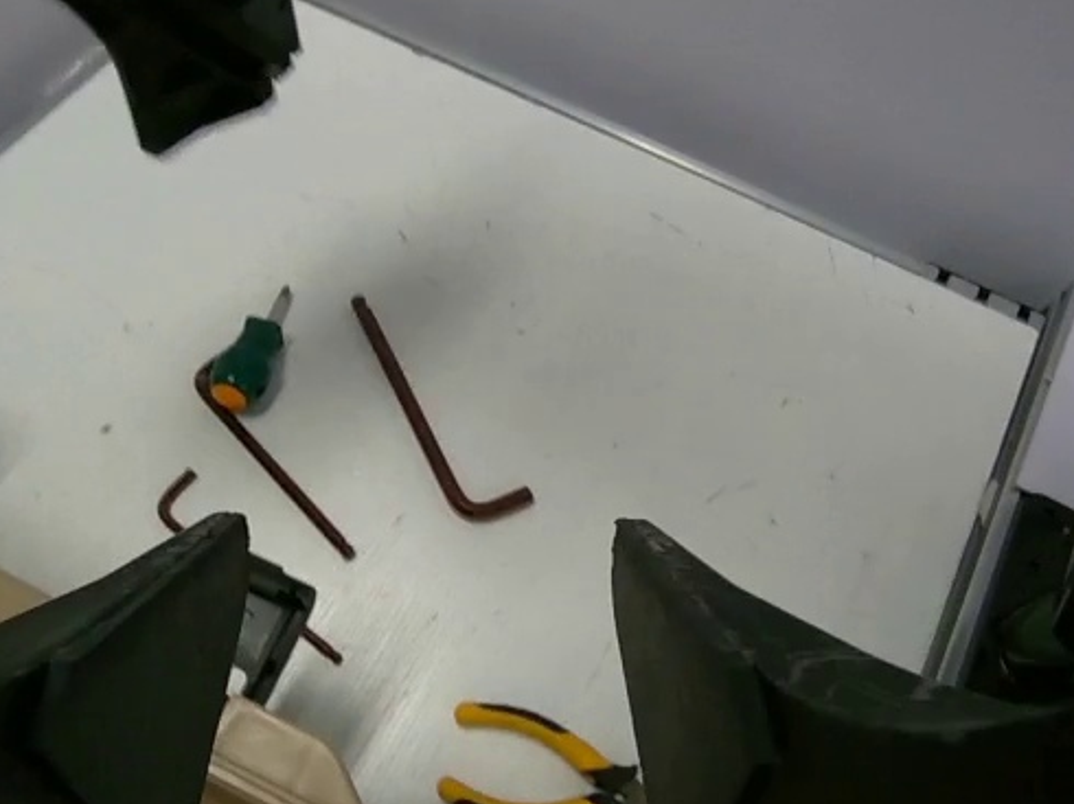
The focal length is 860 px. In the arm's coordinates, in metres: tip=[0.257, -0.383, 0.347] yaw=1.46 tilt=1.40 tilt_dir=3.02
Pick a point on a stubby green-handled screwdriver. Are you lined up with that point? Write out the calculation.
Stubby green-handled screwdriver: at (242, 371)
Where the gripper would land if lowered vertically: (416, 792)
Error right in the picture ≈ -0.112 m
Error up in the picture ≈ 0.231 m
Picture right, in the arm's axes = (cos(yaw), sin(yaw)) = (cos(1.46), sin(1.46)) = (0.111, 0.994)
Picture up, in the arm's axes = (-sin(yaw), cos(yaw)) = (-0.994, 0.111)
Move = error right × picture right + error up × picture up = -0.112 × (0.111, 0.994) + 0.231 × (-0.994, 0.111) = (-0.242, -0.086) m
Target = tip + move = (0.257, -0.383) + (-0.242, -0.086) = (0.015, -0.469) m
Distance to move = √((-0.242)² + (-0.086)²) = 0.257 m
Lined up (within 0.02 m)? 0.257 ≥ 0.02, so no
